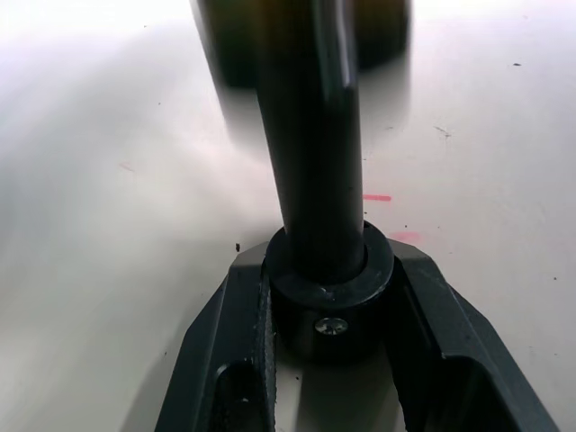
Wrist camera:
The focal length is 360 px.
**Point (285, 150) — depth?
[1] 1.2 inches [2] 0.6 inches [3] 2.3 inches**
[3]

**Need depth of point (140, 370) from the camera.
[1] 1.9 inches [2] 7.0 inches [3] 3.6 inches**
[3]

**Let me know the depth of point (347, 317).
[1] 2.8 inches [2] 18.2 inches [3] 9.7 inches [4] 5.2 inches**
[1]

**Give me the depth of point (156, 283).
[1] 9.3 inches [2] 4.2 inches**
[2]

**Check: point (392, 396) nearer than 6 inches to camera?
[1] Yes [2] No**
[1]

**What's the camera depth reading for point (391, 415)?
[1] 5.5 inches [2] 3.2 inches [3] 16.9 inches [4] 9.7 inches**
[2]

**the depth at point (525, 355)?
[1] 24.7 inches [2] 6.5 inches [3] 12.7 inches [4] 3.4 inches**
[4]

